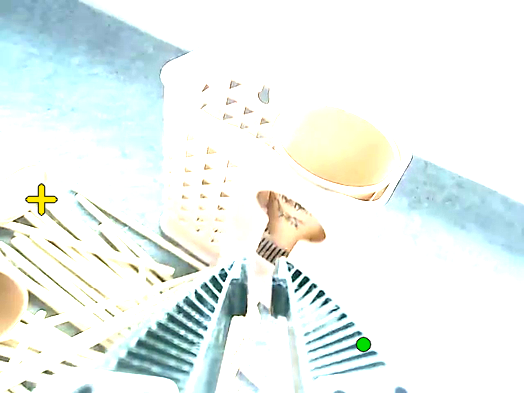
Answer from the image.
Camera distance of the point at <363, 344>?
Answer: approximately 89 mm
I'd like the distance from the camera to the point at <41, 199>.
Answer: approximately 315 mm
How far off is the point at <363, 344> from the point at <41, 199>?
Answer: approximately 316 mm
